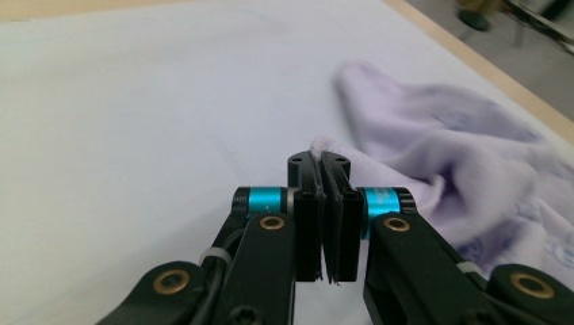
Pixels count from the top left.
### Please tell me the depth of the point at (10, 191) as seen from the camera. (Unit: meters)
It's about 0.146 m away.

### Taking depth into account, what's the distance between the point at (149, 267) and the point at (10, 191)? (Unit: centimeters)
That's roughly 8.1 cm.

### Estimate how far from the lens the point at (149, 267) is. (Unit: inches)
That's 5.6 in.

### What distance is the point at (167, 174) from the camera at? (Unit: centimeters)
Depth: 17.3 cm.

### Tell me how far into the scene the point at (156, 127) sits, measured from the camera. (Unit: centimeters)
About 19.0 cm.

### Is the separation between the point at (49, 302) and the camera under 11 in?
yes

